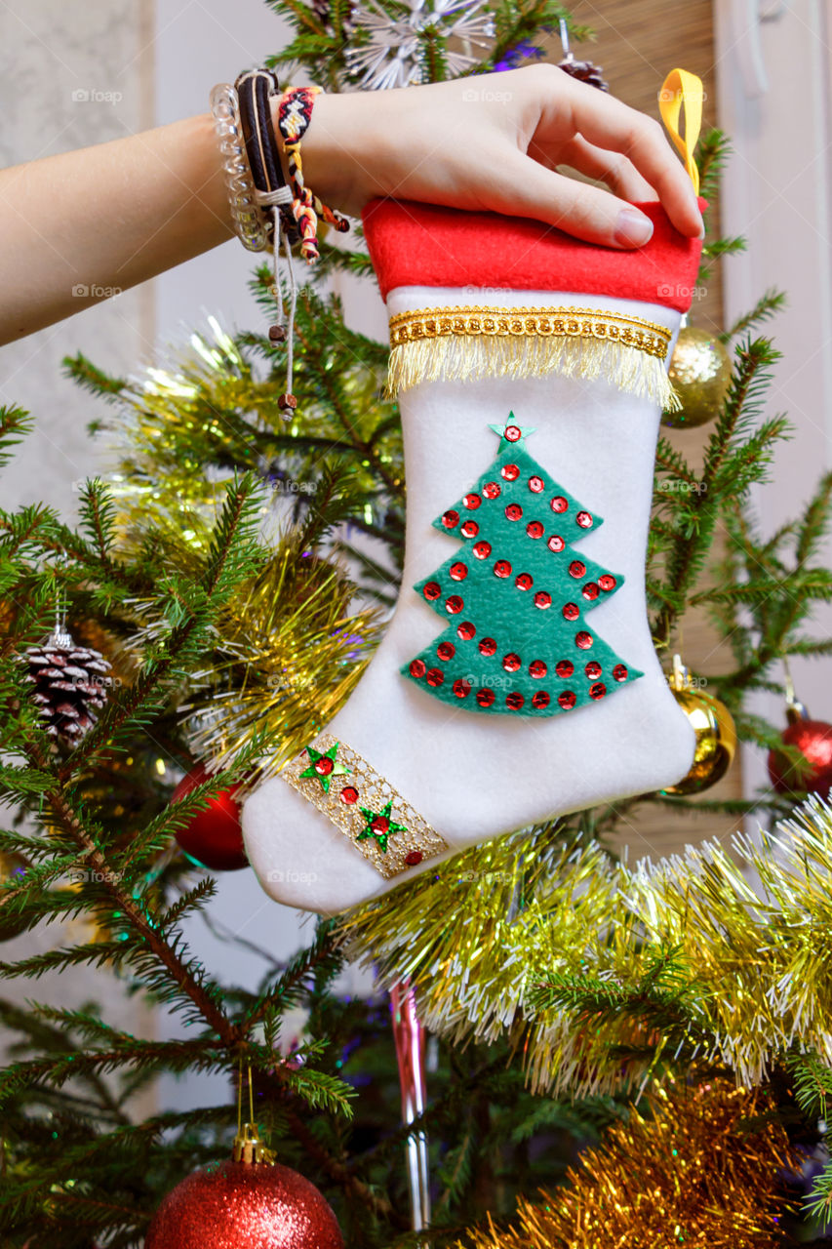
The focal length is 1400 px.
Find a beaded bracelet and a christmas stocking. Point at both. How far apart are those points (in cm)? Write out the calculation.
Beaded bracelet: at (237, 169), depth ≈ 49.6 cm
Christmas stocking: at (497, 556), depth ≈ 49.9 cm
Offset in the image plane ≈ 16.5 cm
Depth offset = 49.9 - 49.6 = 0.3 cm
Total distance = √(offset in the image plane² + depth offset²) = √(16.5² + 0.3²) = 16.5 cm
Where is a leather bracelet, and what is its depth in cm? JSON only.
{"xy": [263, 146], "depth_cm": 49.2}
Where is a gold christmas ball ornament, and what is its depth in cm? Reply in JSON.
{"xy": [705, 731], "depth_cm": 59.2}
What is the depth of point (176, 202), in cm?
51.1
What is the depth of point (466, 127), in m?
0.485
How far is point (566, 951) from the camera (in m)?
0.488
